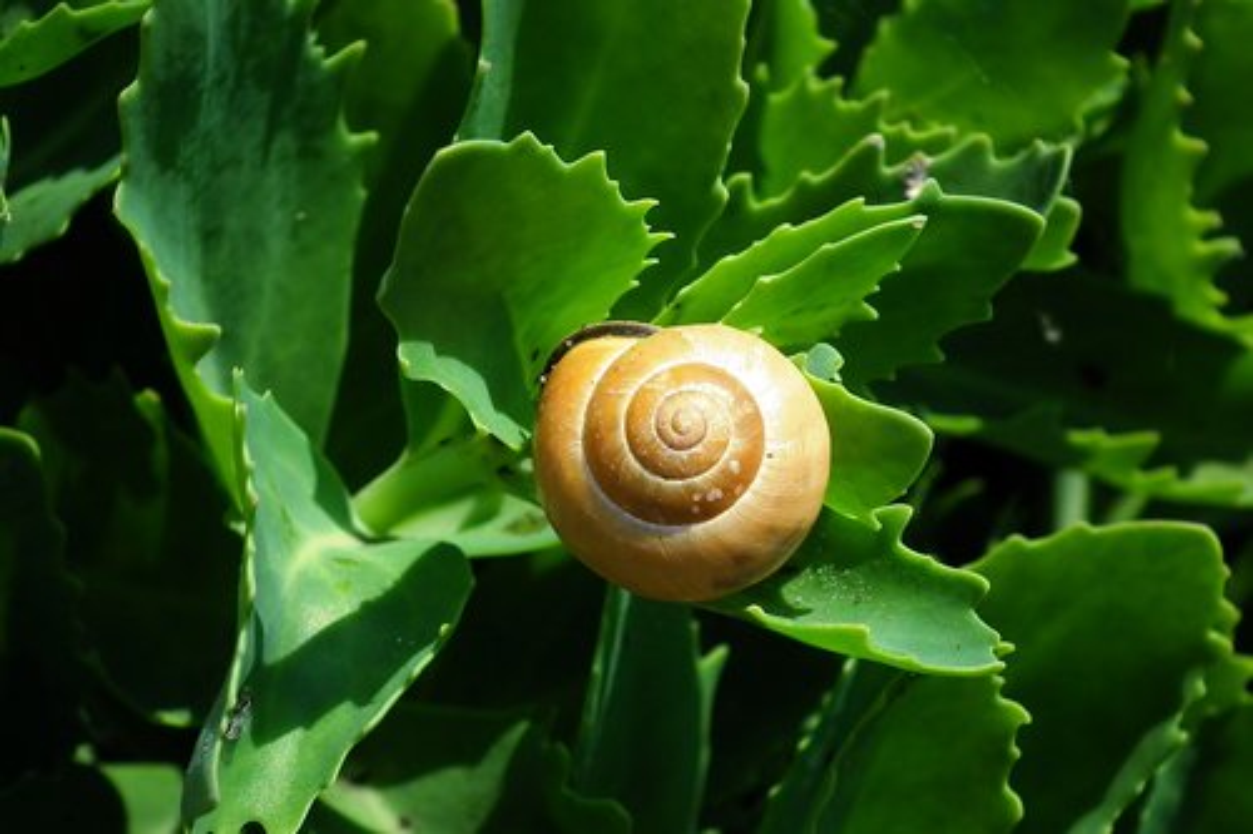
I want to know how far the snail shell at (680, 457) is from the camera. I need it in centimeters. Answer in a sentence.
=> From where the picture was taken, the snail shell at (680, 457) is about 20.5 cm away.
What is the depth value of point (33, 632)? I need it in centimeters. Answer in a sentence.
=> From where the picture was taken, point (33, 632) is about 24.7 cm away.
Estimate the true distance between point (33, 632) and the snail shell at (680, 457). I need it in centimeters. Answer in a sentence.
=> In the real scene, point (33, 632) and the snail shell at (680, 457) are separated by 7.1 cm, point to point.
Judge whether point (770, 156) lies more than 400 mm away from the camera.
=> no
